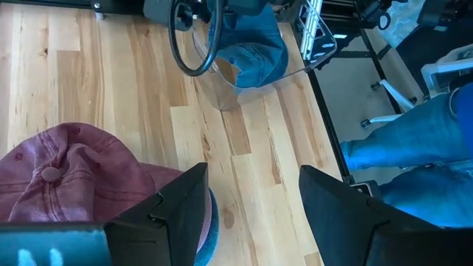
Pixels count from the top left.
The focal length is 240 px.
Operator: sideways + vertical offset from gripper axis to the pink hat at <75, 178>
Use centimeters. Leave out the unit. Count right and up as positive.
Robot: (-18.4, -7.4)
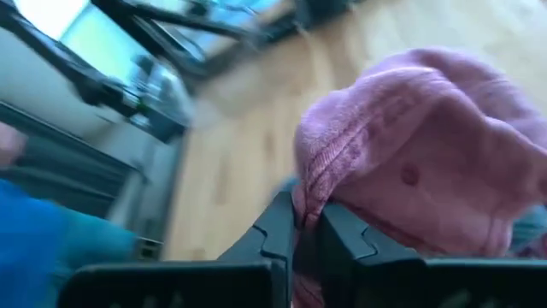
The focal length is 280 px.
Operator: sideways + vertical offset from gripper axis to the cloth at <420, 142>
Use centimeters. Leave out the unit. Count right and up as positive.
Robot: (5.5, 1.6)
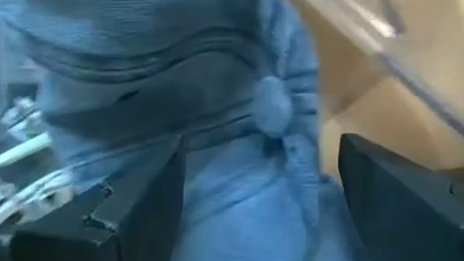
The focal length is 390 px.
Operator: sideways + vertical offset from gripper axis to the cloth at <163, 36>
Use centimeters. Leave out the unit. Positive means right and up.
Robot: (-3.4, 2.4)
